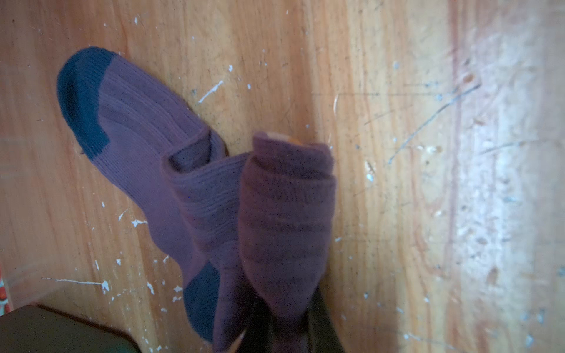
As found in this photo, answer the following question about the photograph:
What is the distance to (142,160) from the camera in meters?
0.123

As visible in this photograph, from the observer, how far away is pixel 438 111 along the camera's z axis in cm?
7.2

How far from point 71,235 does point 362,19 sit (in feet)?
1.046

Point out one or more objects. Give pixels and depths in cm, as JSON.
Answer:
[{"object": "table", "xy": [397, 153], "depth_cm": 7.9}, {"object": "purple sock", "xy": [137, 137], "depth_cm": 12.0}]

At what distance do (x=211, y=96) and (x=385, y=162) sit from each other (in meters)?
0.096

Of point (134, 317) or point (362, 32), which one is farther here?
point (134, 317)

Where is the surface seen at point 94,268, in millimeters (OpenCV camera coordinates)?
(-196, 93, 201)

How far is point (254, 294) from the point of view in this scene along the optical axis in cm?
8.4

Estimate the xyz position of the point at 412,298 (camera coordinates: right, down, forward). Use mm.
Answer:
(53, 51, 84)

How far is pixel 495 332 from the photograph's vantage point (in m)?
0.074

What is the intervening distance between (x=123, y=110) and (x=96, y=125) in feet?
0.095

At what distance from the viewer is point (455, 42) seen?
0.223 feet

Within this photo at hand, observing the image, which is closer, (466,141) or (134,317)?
(466,141)

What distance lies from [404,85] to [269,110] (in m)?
0.059

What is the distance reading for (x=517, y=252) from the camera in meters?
0.068

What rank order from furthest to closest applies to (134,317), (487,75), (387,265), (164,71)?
1. (134,317)
2. (164,71)
3. (387,265)
4. (487,75)

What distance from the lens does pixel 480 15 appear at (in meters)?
0.064

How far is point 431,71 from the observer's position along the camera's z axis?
72 millimetres
